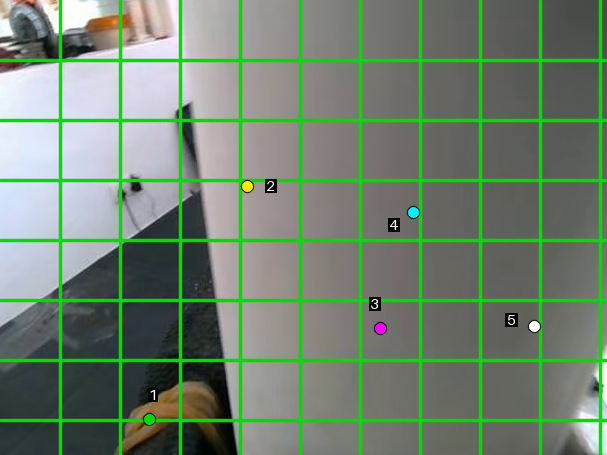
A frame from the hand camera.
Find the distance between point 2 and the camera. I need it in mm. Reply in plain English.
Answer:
Point 2 lies at roughly 48 millimeters from the camera.
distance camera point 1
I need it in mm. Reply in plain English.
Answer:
The z-distance from the camera to point 1 is 65 millimeters.
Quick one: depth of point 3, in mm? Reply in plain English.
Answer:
Point 3 has a depth from the camera of 50 millimeters.
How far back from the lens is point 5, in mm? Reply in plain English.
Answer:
Point 5 has a depth from the camera of 50 millimeters.
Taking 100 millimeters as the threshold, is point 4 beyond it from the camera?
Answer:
no
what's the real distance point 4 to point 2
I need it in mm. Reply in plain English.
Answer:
From point 4 to point 2 it is 18 millimeters.
